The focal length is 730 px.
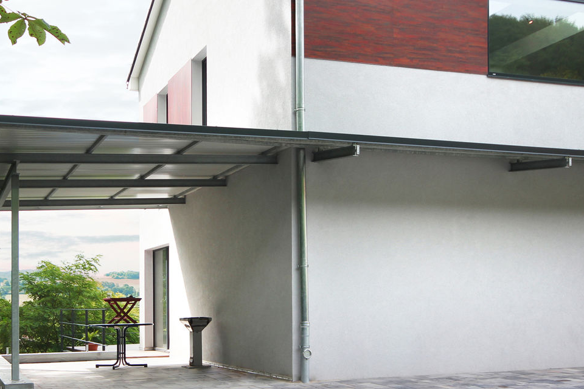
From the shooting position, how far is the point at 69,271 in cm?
3365

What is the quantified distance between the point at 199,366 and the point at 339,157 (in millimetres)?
4192

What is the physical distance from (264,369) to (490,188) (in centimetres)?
412

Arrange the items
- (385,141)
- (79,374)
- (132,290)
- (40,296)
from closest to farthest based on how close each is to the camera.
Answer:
(385,141), (79,374), (132,290), (40,296)

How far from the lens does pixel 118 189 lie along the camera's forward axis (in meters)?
11.0

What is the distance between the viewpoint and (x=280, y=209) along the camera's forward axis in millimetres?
9719

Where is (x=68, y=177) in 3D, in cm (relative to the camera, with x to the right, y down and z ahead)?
(-314, -23, 1010)

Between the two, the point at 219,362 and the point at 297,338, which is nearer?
the point at 297,338

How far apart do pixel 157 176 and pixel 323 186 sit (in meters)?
2.71

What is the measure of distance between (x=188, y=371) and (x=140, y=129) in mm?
4710

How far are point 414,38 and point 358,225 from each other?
2.84m

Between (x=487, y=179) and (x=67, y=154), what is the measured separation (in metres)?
5.93

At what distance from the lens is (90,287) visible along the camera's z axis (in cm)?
3354

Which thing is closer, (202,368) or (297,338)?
(297,338)

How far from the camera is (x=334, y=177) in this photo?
976cm

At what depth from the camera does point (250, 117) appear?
36.4 ft

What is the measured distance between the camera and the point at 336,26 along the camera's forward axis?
1009cm

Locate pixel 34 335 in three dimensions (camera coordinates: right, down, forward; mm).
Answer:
(-10329, 5658, 28793)

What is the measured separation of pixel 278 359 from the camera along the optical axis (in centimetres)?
962

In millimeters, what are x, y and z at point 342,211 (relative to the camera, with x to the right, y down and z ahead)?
(652, 227, 9791)

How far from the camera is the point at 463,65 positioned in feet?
35.6

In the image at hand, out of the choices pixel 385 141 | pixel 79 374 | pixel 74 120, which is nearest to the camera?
pixel 74 120
